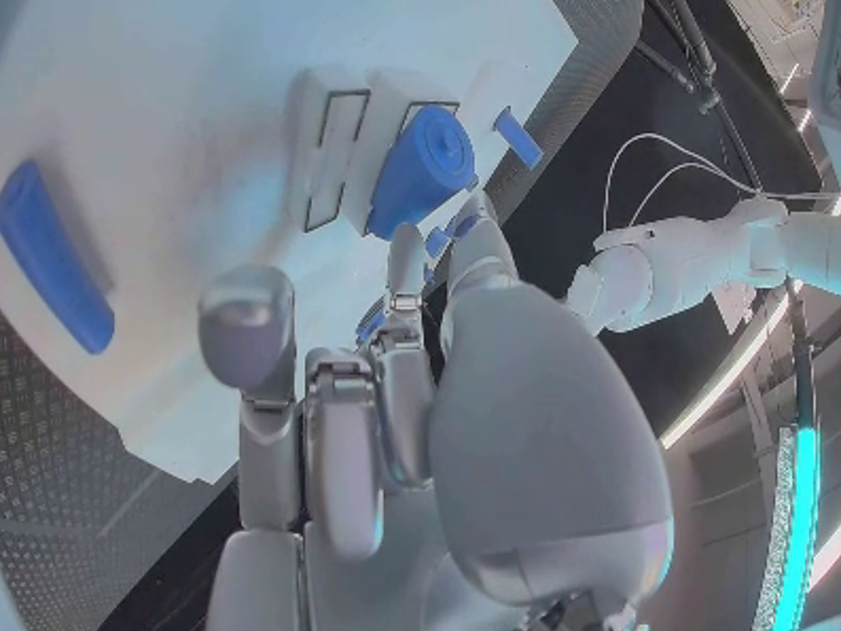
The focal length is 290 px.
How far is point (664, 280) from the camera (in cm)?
31.4
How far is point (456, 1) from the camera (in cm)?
9.5
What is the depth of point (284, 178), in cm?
9.7
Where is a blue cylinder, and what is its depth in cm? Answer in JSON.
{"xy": [431, 159], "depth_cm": 11.1}
